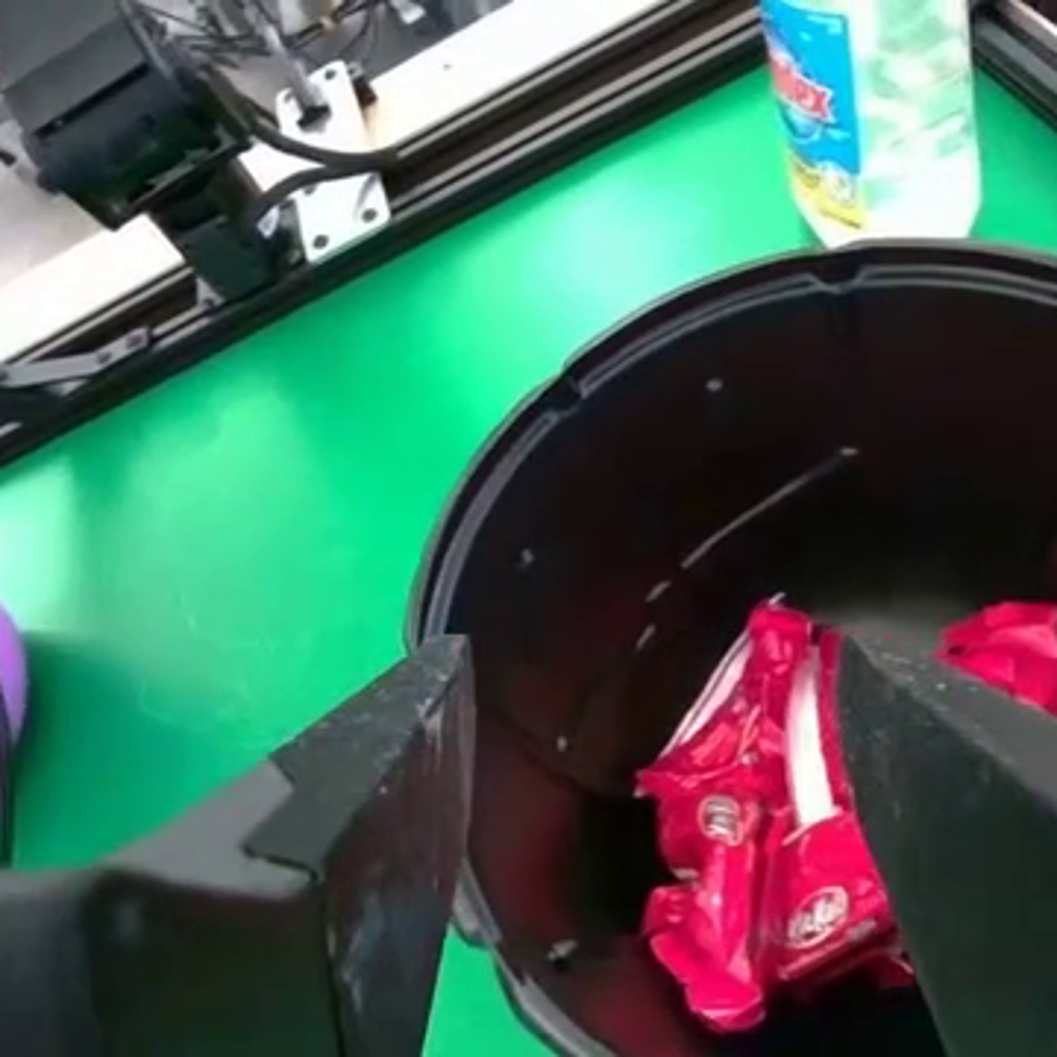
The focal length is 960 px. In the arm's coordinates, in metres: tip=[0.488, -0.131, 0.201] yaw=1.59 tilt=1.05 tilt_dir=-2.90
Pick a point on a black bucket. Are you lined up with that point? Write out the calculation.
Black bucket: pixel (902, 430)
Spot straight below the gripper: (838, 967)
Gap right in the picture ≈ 0.042 m
Gap up in the picture ≈ 0.120 m
Picture right, in the arm's axes = (cos(yaw), sin(yaw)) = (cos(1.59), sin(1.59)) = (-0.019, 1.000)
Picture up, in the arm's axes = (-sin(yaw), cos(yaw)) = (-1.000, -0.019)
Move = gap right × picture right + gap up × picture up = 0.042 × (-0.019, 1.000) + 0.120 × (-1.000, -0.019) = (-0.121, 0.040) m
Target = tip + move = (0.488, -0.131) + (-0.121, 0.040) = (0.367, -0.091) m
Length of the move = √((-0.121)² + 0.040²) = 0.127 m
Lined up (within 0.02 m)? 0.127 ≥ 0.02, so no
